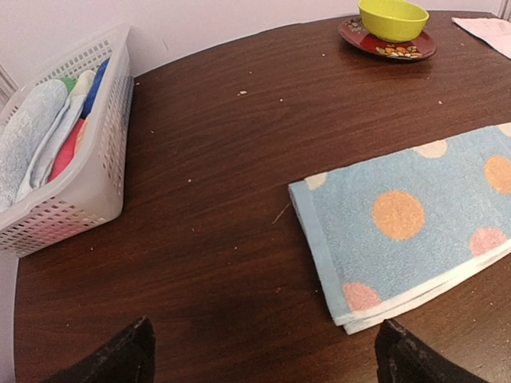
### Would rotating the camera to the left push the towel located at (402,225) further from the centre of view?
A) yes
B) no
A)

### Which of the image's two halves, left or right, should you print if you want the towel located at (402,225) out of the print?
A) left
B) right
A)

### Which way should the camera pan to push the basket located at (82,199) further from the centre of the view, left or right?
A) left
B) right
B)

